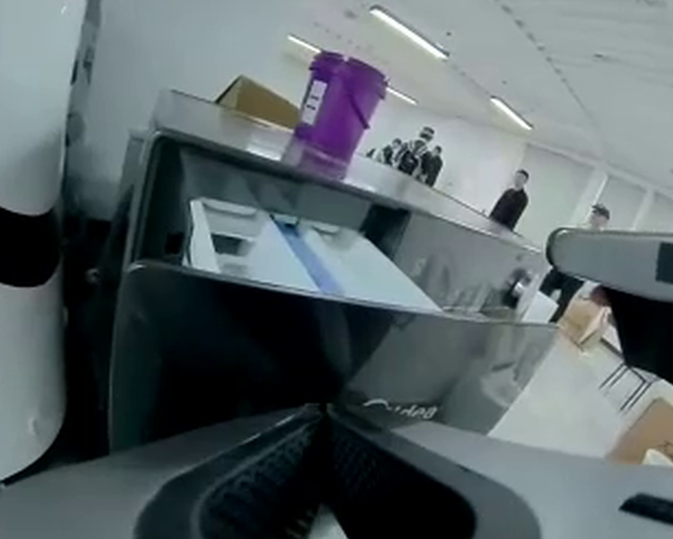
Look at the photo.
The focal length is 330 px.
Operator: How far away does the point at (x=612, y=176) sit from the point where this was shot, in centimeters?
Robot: About 472.8 centimeters
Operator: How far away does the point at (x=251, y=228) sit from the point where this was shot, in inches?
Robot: About 8.6 inches
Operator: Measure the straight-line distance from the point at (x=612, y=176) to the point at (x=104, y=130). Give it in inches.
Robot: About 273.1 inches
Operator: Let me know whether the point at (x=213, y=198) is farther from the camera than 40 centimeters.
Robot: No
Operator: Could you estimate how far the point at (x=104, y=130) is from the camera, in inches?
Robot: About 48.1 inches
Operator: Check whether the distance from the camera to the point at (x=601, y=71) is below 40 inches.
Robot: No
